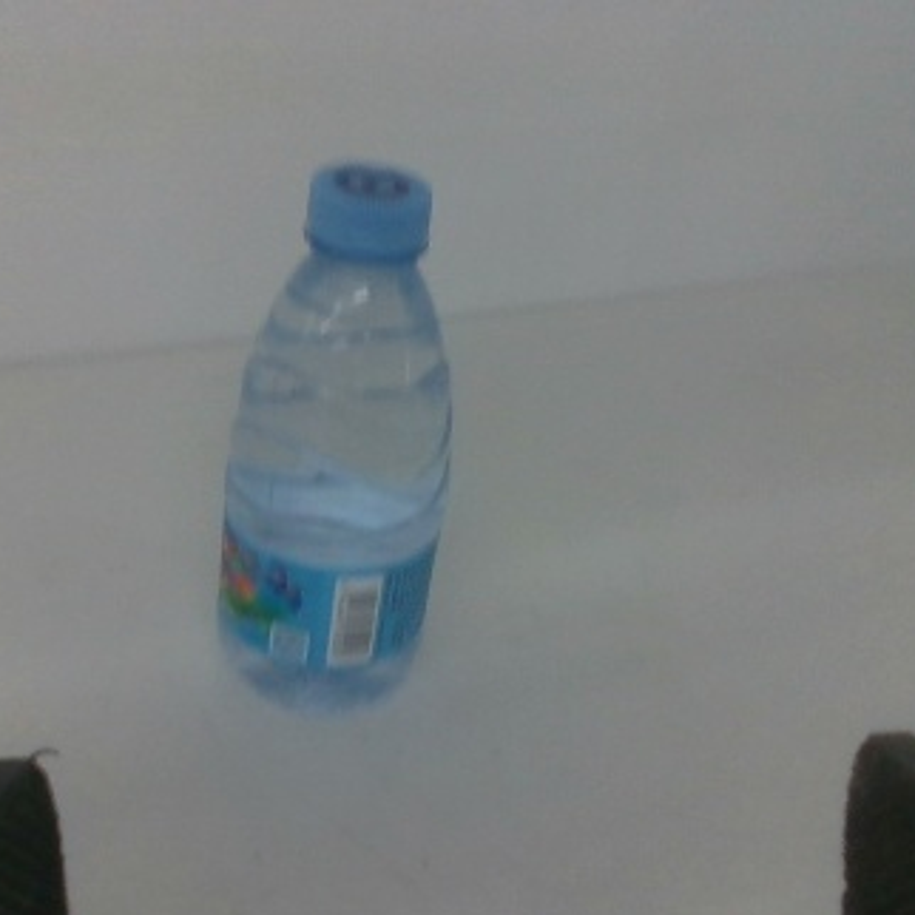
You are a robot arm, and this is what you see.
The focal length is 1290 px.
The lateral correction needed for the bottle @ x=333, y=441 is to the left.
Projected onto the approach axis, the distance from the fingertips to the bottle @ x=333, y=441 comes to 217 millimetres.
